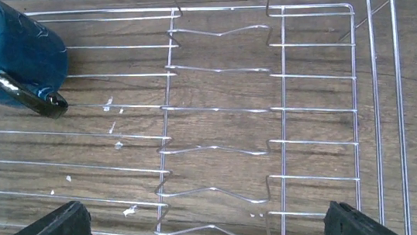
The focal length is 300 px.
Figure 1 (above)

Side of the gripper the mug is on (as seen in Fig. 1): left
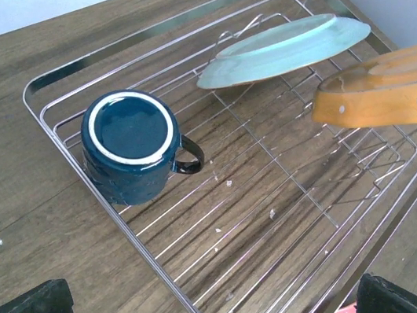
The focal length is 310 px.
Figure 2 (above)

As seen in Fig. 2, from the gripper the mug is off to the left.
